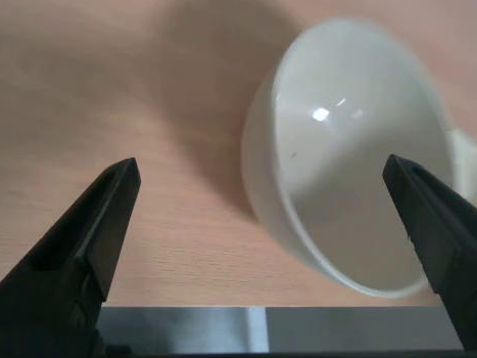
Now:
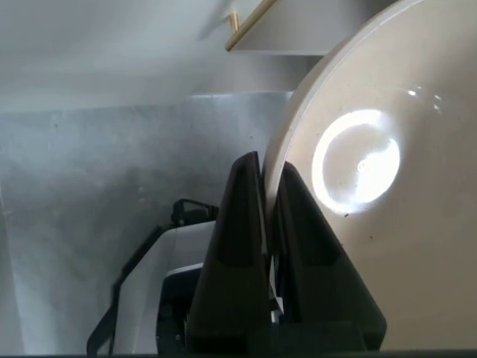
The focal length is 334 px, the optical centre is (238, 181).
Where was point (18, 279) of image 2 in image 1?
out of view
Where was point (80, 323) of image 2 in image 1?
out of view
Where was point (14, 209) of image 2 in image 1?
out of view
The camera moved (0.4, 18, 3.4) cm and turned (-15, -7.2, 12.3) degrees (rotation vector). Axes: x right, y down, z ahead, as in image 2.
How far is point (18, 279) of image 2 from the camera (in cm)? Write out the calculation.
Same point in image 1: out of view, so can't triangulate
Depth by eye ≈ 79.3 cm
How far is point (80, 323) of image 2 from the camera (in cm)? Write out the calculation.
Same point in image 1: out of view, so can't triangulate
Depth by eye ≈ 86.4 cm
